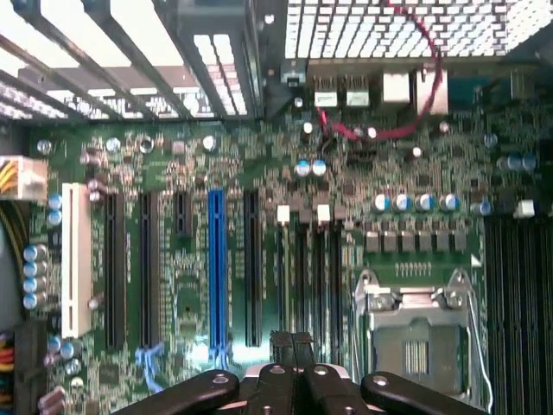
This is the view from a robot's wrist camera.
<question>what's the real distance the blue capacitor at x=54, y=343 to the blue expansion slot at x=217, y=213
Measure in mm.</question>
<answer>121 mm</answer>
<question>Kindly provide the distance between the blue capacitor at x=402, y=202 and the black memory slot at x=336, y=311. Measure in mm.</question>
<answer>75 mm</answer>
